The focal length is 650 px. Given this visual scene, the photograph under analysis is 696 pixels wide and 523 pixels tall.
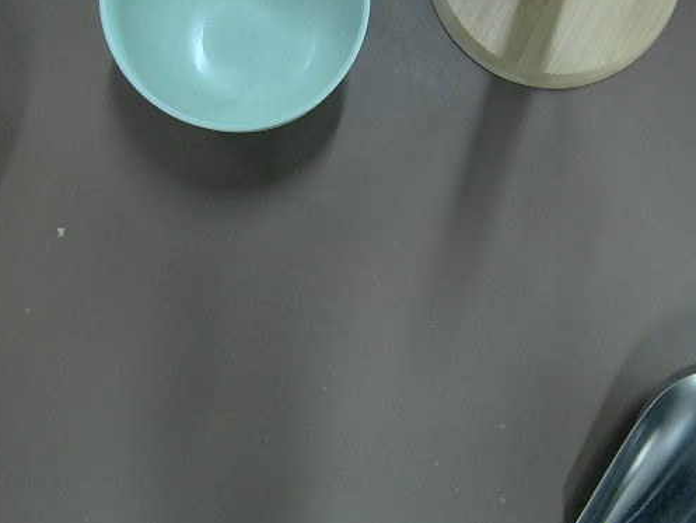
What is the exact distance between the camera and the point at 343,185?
37.7 centimetres

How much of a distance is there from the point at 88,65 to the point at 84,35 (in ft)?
0.057

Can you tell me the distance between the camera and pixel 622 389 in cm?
37.4

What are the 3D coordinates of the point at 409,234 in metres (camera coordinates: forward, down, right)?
(0.377, -0.015, 0.036)

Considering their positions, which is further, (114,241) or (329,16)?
(114,241)

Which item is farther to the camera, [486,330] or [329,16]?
[486,330]

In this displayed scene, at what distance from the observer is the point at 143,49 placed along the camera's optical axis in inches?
13.47

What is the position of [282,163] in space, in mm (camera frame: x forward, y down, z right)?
(378, -57, -38)

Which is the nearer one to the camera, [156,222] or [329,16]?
[329,16]

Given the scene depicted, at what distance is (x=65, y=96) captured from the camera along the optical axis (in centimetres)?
37.8

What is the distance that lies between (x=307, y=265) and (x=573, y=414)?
0.177 meters

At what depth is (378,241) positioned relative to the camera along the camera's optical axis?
0.376 metres

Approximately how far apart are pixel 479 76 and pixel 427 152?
54 mm

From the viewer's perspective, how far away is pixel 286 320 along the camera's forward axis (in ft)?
1.226

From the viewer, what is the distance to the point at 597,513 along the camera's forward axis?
1.179ft

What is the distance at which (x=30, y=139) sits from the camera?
37.6 centimetres

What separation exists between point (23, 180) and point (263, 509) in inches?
9.25

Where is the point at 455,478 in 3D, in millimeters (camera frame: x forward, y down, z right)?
(371, 125, 62)

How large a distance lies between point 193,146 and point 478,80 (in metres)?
0.170

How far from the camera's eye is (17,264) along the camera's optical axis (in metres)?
0.373

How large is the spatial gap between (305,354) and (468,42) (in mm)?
202
